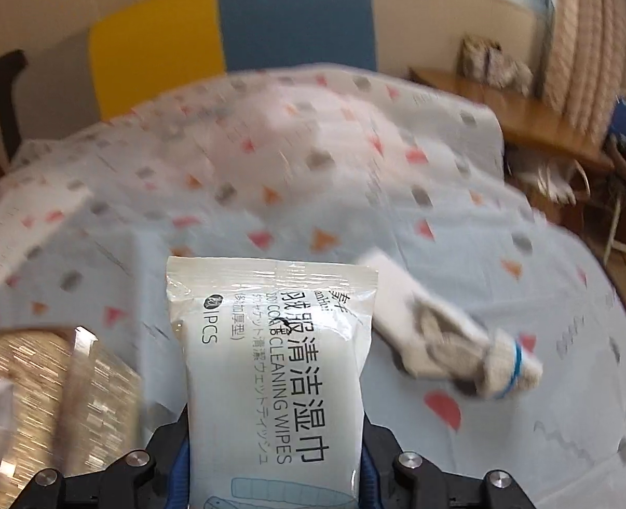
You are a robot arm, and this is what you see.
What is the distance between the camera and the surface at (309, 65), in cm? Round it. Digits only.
70
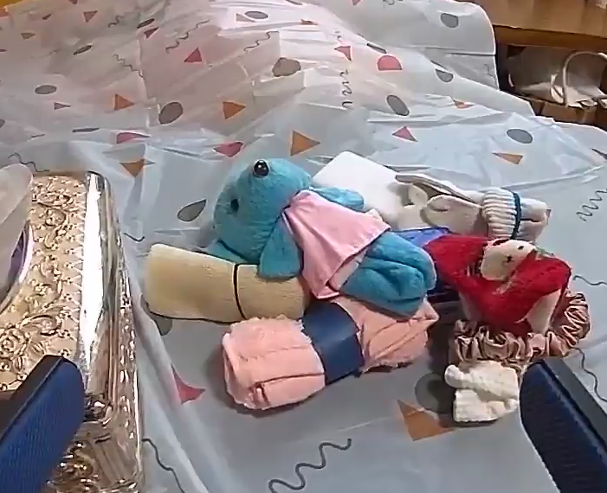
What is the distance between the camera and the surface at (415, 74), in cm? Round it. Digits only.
63
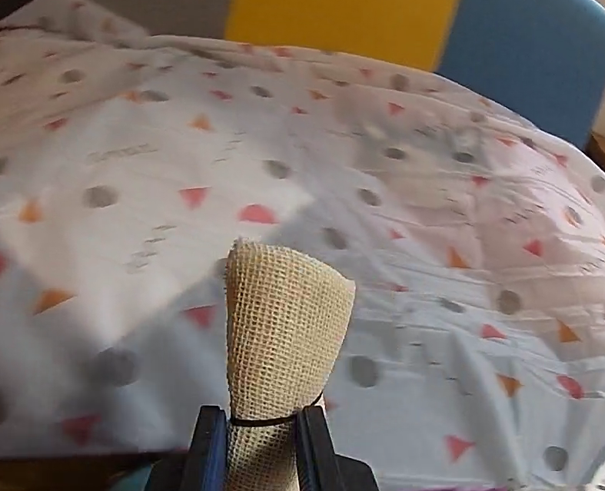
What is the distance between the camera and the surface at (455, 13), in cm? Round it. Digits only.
75
